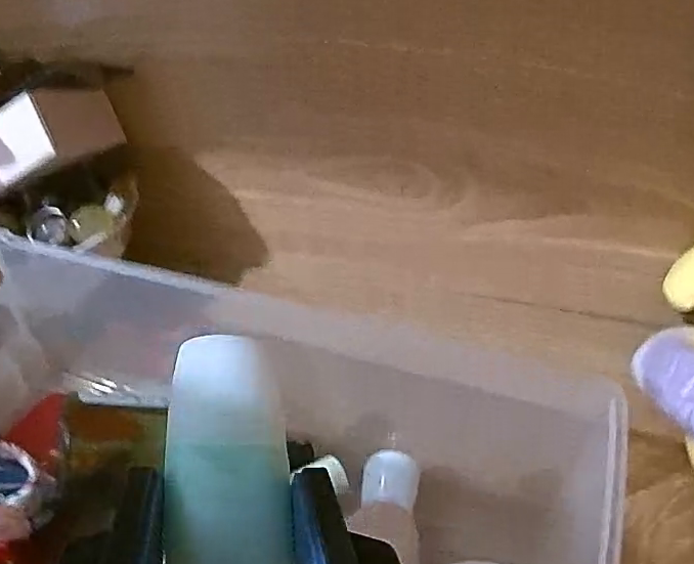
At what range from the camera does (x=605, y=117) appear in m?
0.27

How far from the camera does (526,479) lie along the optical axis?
0.715ft

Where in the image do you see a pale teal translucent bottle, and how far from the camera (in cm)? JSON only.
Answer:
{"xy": [227, 464], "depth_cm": 11.4}

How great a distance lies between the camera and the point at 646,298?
1.038ft

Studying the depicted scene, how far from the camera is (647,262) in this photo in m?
0.31

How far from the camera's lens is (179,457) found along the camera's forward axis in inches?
4.51

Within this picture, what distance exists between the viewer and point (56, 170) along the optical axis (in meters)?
0.29

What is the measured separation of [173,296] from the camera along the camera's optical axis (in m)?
0.22

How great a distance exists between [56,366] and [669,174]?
31.0 centimetres

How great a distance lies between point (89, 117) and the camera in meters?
0.29

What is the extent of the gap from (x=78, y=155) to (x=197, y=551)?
0.23 metres

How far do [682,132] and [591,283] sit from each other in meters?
0.10

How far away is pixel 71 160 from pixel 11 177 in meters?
0.03

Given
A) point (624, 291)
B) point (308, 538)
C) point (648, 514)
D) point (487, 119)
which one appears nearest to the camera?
point (308, 538)

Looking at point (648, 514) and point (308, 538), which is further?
point (648, 514)

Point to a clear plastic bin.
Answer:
(590, 505)

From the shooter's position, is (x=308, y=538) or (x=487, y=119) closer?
(x=308, y=538)

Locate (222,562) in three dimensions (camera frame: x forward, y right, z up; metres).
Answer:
(0.103, -0.021, -0.050)

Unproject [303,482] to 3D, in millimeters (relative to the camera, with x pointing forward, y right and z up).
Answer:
(112, -7, -37)
